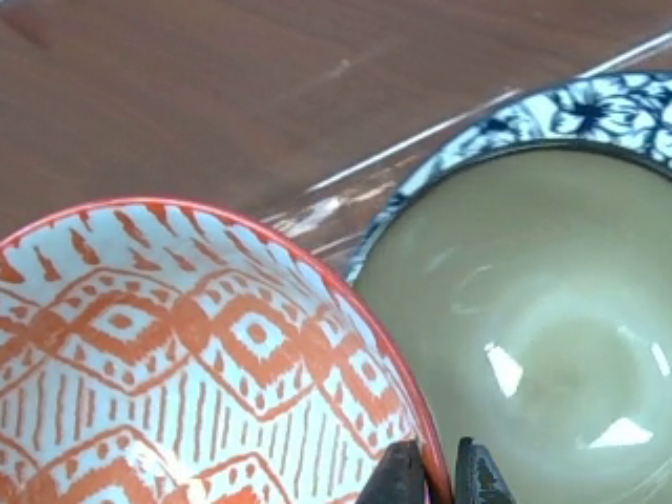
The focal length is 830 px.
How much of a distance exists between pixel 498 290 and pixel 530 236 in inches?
0.91

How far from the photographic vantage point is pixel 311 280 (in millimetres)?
145

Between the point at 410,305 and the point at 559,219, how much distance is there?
53mm

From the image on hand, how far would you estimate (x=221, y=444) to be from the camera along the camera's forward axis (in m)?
0.177

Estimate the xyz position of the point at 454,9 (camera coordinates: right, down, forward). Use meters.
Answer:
(0.058, -0.116, 0.413)

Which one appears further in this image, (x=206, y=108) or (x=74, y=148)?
(x=74, y=148)

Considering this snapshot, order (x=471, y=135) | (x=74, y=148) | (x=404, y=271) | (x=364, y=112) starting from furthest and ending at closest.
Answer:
(x=74, y=148)
(x=364, y=112)
(x=471, y=135)
(x=404, y=271)

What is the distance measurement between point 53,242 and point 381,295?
11.6cm

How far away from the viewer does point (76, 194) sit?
0.485 metres

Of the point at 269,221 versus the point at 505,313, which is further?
the point at 269,221

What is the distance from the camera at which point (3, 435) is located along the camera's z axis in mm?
172

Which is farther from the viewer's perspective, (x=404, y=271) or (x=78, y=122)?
(x=78, y=122)

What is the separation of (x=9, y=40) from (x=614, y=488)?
1.461 ft

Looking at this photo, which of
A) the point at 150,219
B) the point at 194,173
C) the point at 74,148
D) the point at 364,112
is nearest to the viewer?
the point at 150,219

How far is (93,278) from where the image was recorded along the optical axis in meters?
0.167

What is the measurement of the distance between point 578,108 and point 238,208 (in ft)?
0.658

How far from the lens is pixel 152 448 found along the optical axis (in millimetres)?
179

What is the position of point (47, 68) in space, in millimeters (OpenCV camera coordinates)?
(-163, -103, 516)

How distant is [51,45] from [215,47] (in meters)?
0.111

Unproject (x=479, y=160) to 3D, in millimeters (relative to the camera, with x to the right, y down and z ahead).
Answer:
(43, -27, 245)

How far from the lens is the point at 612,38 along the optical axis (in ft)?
1.231

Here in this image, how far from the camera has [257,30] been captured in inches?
18.06

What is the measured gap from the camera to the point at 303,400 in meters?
0.173
